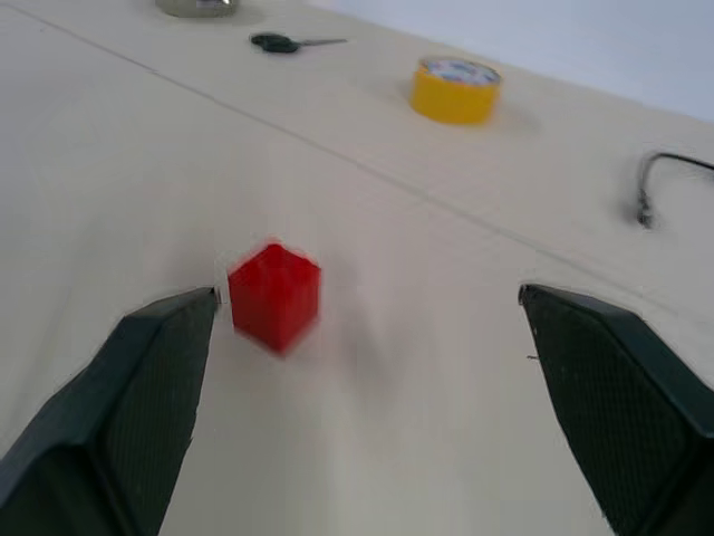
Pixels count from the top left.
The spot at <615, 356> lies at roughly 68 mm from the camera.
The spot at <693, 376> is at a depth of 62 mm.
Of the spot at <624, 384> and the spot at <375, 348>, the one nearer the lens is the spot at <624, 384>.
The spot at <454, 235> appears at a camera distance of 312 mm.
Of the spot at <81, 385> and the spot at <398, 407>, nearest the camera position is the spot at <81, 385>.
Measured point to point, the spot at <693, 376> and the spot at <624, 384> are 9 mm apart.
